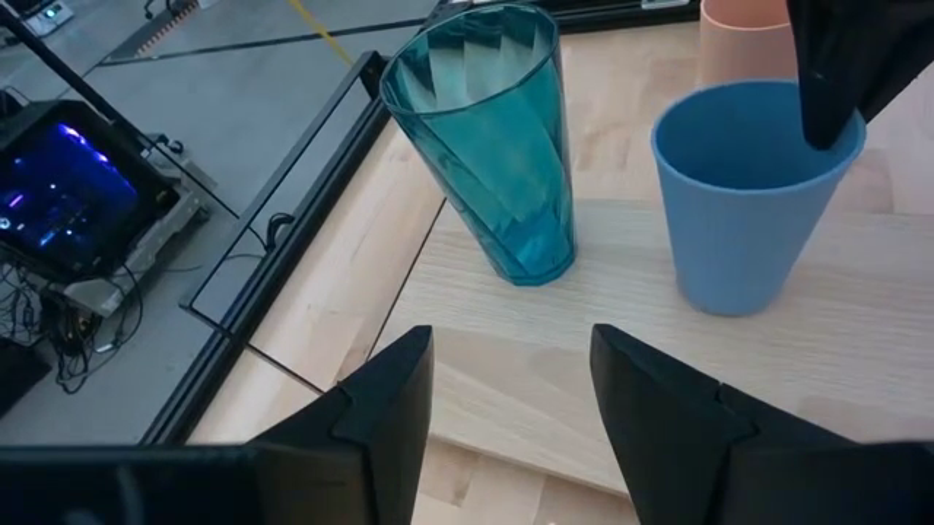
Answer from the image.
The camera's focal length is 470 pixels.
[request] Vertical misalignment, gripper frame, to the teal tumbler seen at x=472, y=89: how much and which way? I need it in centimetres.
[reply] 5.9 centimetres up
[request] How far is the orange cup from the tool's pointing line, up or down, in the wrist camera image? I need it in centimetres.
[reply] 8.8 centimetres up
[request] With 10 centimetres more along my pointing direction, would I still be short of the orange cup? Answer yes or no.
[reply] Yes
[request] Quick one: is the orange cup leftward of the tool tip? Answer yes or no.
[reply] No
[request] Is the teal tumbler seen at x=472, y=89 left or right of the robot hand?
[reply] Left
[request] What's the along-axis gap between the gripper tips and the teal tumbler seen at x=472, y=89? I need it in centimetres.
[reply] ~19.2 centimetres
